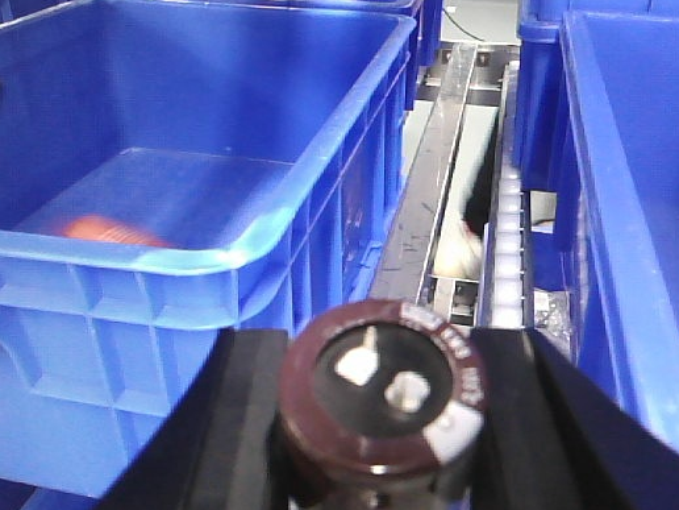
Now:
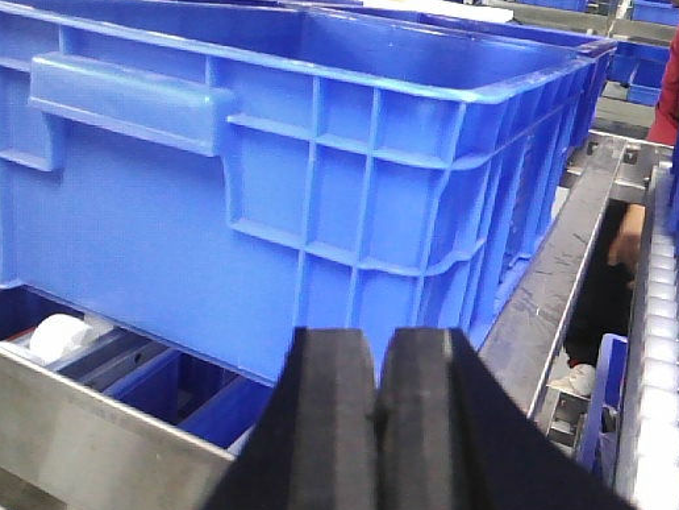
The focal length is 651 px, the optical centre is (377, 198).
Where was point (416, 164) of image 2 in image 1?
[201, 328]
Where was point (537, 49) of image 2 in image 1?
[360, 13]
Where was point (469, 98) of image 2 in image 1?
[238, 263]
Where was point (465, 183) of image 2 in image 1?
[264, 309]
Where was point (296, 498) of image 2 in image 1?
on the gripper
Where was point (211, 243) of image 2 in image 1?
[17, 401]
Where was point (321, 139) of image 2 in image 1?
[96, 311]
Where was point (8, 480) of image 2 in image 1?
out of view
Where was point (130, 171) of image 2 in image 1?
out of view
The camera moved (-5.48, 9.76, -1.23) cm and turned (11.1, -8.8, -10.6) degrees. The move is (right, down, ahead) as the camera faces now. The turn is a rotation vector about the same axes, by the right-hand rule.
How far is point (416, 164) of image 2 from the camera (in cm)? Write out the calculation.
Match in image 1: (201, 328)
Lens distortion: small
With the camera's turn undone = (201, 328) rotated by (-11.1, 8.8, 10.6) degrees = (265, 432)
Disparity in y = 432 - 164 = 268 px
Pixels from centre = 432 - 198 = 234 px
Depth = (focal length × move down - pixels from centre × move ahead) / disparity = (651 × 9.76 - 234 × (-1.23)) / 268 = (6353.76 - (-287.82)) / 268 = 6641.58 / 268 = 24.8 cm
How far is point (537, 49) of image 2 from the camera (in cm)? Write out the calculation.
Match in image 1: (360, 13)
Lens distortion: small
With the camera's turn undone = (360, 13) rotated by (-11.1, 8.8, 10.6) degrees = (481, 151)
Disparity in y = 151 - 49 = 102 px
Pixels from centre = 151 - 198 = -47 px
Depth = (focal length × move down - pixels from centre × move ahead) / disparity = (651 × 9.76 - (-47) × (-1.23)) / 102 = (6353.76 - 57.81) / 102 = 6295.95 / 102 = 61.7 cm
